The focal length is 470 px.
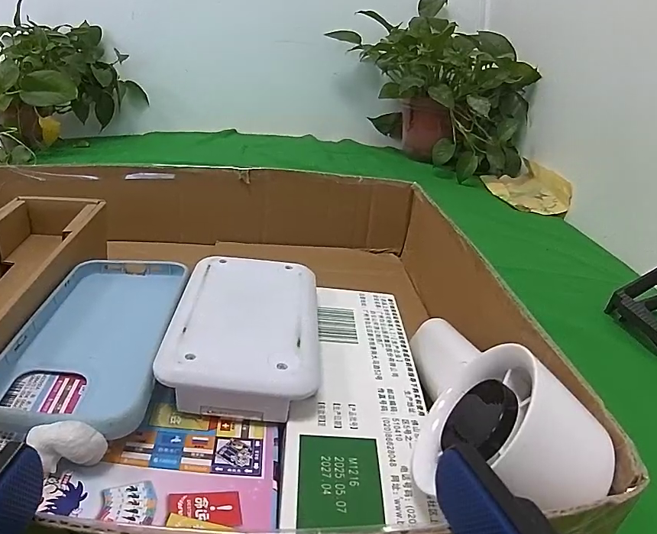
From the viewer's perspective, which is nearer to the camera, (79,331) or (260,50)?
(79,331)

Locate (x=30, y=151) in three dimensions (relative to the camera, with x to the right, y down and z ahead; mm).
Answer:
(-570, -241, 770)

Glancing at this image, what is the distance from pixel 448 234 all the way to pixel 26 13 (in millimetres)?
1148

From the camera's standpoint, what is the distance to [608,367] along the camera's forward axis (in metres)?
0.320

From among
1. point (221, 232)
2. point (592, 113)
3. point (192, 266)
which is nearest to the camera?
point (192, 266)

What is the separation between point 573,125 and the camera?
27.99 inches

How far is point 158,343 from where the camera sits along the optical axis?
21.0cm

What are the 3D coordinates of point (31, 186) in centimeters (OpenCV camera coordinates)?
(-27.2, -8.2, 37.3)

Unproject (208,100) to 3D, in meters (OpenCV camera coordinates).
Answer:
(-0.268, -0.399, 1.043)

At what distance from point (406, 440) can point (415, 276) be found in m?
0.219

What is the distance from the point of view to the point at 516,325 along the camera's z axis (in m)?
0.219

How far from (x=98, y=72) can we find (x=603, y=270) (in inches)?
38.12

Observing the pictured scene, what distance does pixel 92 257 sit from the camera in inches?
11.47

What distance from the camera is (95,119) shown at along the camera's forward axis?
95.8cm

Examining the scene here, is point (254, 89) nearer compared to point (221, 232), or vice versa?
point (221, 232)

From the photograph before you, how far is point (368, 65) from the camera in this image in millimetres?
1054

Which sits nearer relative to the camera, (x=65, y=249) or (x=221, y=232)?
(x=65, y=249)

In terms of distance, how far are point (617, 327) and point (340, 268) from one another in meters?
0.274

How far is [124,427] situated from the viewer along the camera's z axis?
0.149 metres

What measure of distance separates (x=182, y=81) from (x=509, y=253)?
0.844 m

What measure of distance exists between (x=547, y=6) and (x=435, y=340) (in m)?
0.818

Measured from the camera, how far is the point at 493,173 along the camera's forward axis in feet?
2.854

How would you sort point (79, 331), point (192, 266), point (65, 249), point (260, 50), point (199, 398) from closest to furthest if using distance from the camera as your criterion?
1. point (199, 398)
2. point (79, 331)
3. point (65, 249)
4. point (192, 266)
5. point (260, 50)
